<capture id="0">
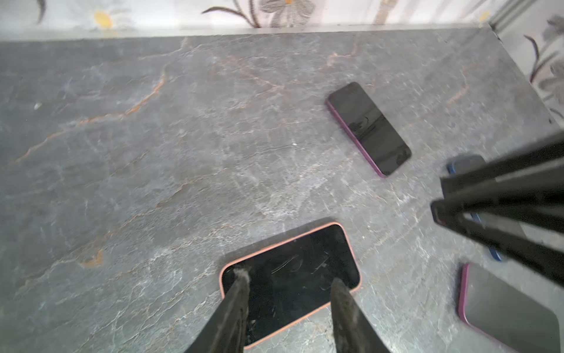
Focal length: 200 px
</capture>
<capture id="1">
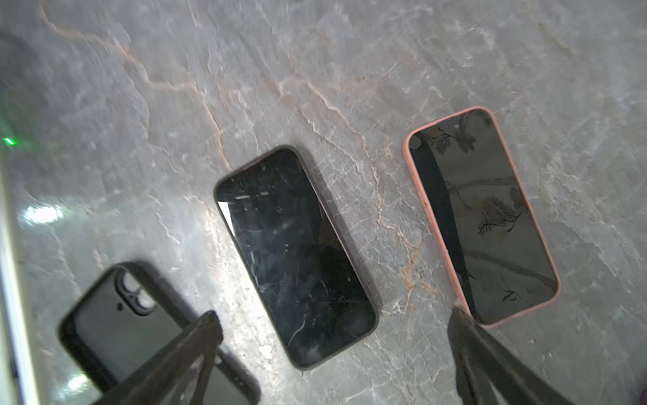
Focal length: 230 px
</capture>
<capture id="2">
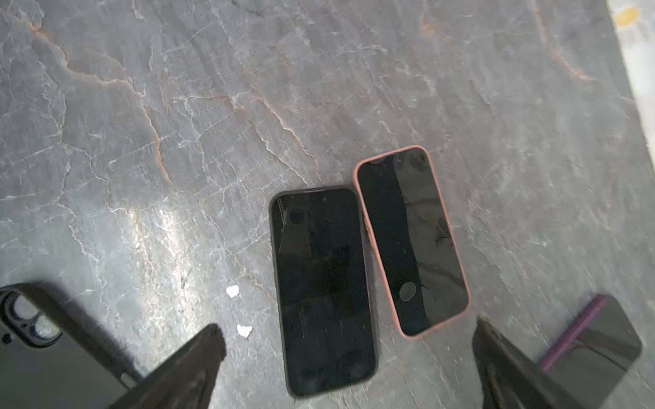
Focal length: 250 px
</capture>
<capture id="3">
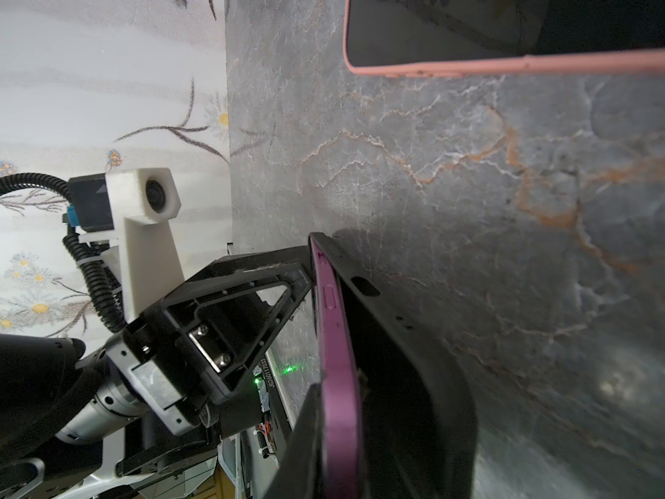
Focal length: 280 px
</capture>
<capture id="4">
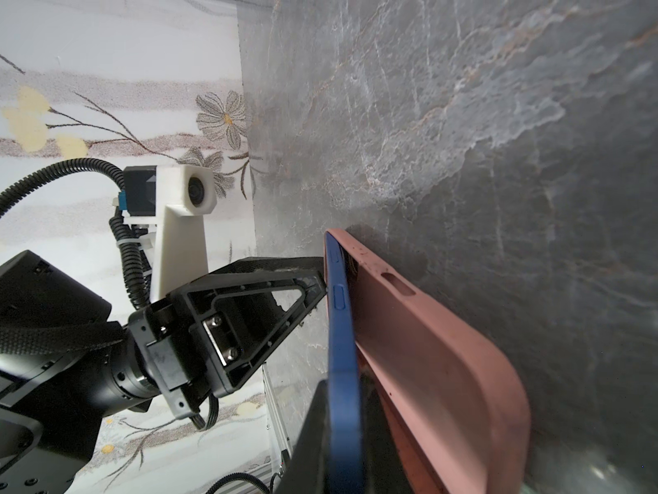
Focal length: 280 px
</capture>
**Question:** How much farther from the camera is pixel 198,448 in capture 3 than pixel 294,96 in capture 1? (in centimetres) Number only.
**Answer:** 12

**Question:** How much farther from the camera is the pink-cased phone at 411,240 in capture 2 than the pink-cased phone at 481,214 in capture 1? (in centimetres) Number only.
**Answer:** 4

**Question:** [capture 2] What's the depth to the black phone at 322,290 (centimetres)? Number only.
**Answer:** 20

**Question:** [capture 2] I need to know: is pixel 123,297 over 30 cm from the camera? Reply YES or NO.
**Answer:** NO

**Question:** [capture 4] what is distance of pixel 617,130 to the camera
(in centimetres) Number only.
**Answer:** 6

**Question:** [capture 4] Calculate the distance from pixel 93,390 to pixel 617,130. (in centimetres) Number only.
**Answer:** 30

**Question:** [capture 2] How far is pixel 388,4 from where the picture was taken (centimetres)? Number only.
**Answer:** 24

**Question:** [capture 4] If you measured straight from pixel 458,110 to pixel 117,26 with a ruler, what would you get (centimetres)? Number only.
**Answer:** 61

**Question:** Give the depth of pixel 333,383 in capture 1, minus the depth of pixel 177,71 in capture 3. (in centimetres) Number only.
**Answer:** -27

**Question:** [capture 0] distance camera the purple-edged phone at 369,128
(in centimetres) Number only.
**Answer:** 30

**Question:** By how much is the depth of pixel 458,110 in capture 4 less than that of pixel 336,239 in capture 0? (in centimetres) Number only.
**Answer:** 14

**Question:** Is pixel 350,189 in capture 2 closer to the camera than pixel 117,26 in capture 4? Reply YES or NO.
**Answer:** YES

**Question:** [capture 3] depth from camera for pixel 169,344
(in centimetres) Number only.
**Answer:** 16

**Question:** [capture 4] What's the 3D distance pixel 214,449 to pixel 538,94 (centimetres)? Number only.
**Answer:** 87

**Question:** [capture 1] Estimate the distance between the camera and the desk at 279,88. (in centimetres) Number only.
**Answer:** 20

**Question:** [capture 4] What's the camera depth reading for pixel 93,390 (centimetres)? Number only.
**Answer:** 21

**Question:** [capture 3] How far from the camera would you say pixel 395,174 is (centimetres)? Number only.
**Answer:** 12

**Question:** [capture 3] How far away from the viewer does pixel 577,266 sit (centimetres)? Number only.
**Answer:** 7

